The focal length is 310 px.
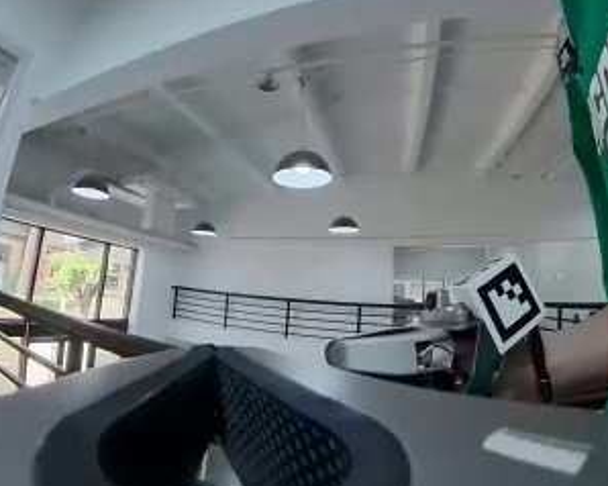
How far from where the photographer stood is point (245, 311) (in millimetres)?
6534

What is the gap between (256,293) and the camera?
6.525 m

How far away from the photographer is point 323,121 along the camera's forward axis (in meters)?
4.126

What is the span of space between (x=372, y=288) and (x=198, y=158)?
4098 millimetres

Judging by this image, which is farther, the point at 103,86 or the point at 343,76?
the point at 343,76

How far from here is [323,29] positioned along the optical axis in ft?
3.325

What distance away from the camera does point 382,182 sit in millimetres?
6289

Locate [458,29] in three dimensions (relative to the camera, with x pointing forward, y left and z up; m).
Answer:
(2.695, -1.693, 2.054)

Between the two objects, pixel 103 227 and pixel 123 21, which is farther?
pixel 103 227

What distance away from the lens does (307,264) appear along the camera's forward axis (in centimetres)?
644.3

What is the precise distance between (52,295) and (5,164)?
445.1 centimetres

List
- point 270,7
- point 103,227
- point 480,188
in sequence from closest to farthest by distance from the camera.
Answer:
1. point 270,7
2. point 103,227
3. point 480,188

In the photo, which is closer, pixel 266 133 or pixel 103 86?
pixel 103 86

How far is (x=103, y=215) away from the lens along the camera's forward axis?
4.419m

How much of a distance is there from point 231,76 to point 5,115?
2.489 m

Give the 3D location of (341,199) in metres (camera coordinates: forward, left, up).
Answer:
(6.358, -0.779, 0.877)

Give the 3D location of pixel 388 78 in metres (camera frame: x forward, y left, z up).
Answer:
(3.476, -1.101, 1.921)

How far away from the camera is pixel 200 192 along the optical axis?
6.254 m

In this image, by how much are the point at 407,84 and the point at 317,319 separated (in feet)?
14.763

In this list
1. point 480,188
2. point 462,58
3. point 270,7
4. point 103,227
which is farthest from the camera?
point 480,188

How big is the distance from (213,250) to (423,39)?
5.618 m

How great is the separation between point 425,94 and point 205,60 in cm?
331.6

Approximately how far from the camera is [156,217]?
412.0 centimetres
